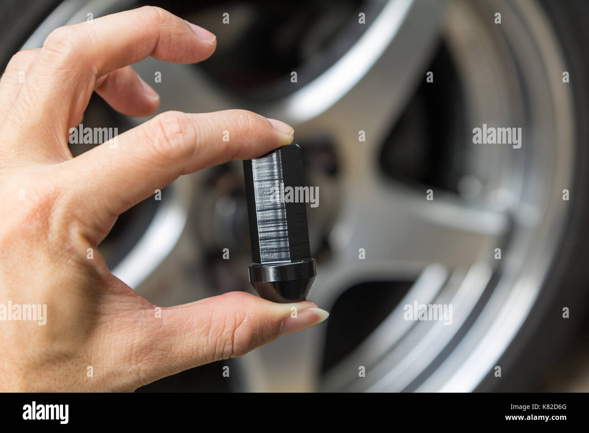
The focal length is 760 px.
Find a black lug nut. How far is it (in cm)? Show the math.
Pixel: (278, 227)
Edges: (271, 151), (284, 301)
Span in pixels = sqrt((284 - 271)^2 + (301 - 151)^2) = 151 px
Real span ≈ 4.8 cm
Distance from the camera = focal length * real span / span in pixels = 760 * 4.8 / 151 = 24.2 cm
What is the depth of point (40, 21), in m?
0.295
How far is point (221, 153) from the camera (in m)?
0.232
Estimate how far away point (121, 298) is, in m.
0.237
